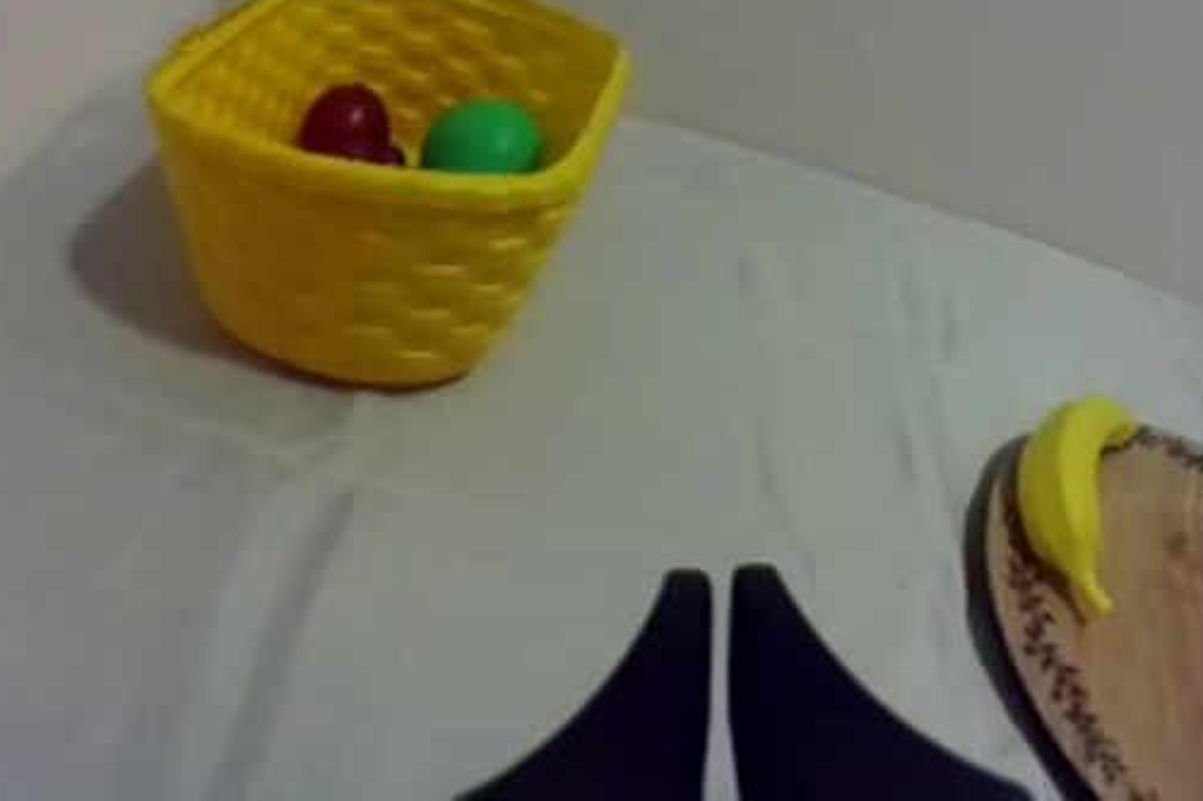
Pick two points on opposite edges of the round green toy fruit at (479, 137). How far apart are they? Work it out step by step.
Actual size ≈ 5.4 cm
Endpoints: (424, 137), (540, 137)
Size in pixels = 540 − 424 = 116 px
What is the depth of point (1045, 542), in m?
0.376
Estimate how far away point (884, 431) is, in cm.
43.3
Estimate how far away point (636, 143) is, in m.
0.608
